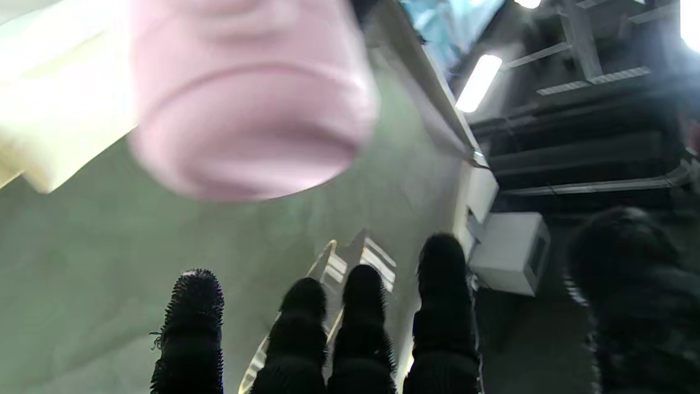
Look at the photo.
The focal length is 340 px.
(1) Please compute the straight-line distance between the point at [524, 181] and the point at [613, 157]. Report lengths in meters. Answer in JSON.
Solution: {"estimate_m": 0.63}
(2) What depth does the camera see the point at [411, 119] at? Report lengths in meters. Answer in JSON.
Solution: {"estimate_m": 1.22}
(3) Report the depth value at the point at [524, 181]. Report lengths in meters. Answer in JSON.
Solution: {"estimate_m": 2.94}
(4) Camera-to-point at [605, 188] range? Report lengths in meters. Answer in JSON.
Solution: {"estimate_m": 2.63}
(5) How far is the point at [411, 119] away from the point at [24, 143]? Report lengths in meters. Answer in JSON.
Solution: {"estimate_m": 1.04}
(6) Checking: how far is the point at [613, 157] from my camera right now? Report lengths in meters. Answer in JSON.
Solution: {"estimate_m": 2.56}
